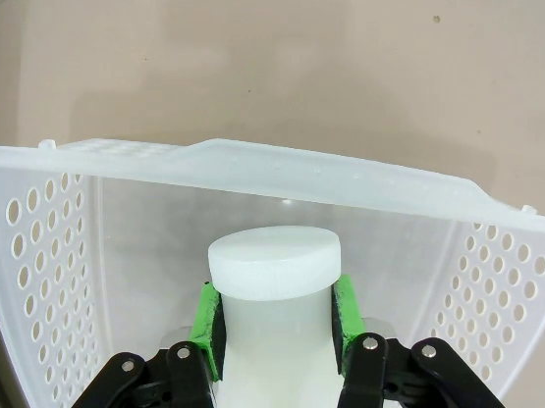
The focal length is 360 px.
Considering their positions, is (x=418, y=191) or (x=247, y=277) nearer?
(x=418, y=191)

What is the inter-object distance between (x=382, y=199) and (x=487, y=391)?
6.1cm

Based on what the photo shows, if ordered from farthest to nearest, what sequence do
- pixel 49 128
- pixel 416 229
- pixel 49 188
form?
1. pixel 416 229
2. pixel 49 128
3. pixel 49 188

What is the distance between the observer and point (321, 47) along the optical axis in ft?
0.47

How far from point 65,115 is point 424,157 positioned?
17.2 cm

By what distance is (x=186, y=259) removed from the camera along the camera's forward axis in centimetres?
16.7

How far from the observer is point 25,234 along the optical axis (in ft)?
0.33

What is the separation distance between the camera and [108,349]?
0.18 m

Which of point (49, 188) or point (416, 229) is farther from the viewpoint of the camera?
point (416, 229)

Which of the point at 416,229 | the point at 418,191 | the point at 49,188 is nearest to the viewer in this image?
the point at 418,191

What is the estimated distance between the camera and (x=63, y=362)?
13.1 centimetres

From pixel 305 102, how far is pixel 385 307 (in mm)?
122

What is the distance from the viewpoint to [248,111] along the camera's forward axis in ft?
0.49

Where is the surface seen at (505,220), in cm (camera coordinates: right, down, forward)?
(7.4, 0.4, 9.6)

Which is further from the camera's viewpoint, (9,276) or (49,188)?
(49,188)

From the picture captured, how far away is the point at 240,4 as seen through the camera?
5.27 inches

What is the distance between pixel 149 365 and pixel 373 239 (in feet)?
0.40

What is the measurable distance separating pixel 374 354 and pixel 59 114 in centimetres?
16.1

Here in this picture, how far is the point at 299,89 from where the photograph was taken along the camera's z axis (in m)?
0.15

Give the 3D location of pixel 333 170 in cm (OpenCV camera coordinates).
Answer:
(1.4, -0.8, 8.2)

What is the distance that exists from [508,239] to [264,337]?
0.12 meters

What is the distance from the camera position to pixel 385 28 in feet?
0.47

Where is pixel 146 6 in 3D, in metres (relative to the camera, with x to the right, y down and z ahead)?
(-0.054, -0.085, 0.129)
